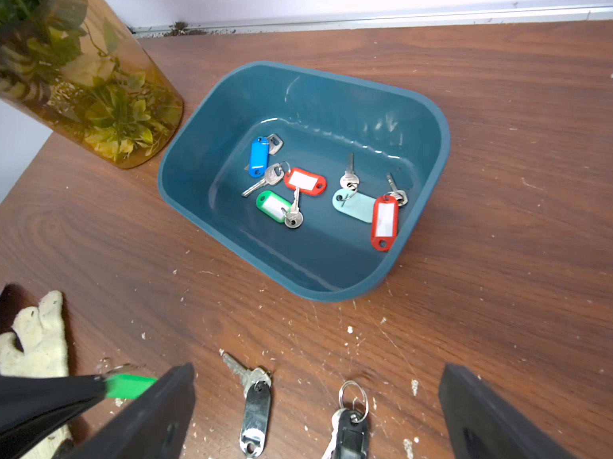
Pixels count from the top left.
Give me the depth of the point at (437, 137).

about 20.7 cm

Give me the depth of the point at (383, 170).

about 26.7 cm

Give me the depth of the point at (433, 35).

about 32.5 cm

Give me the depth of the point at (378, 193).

about 25.8 cm

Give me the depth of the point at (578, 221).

about 20.2 cm

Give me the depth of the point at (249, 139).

about 33.4 cm

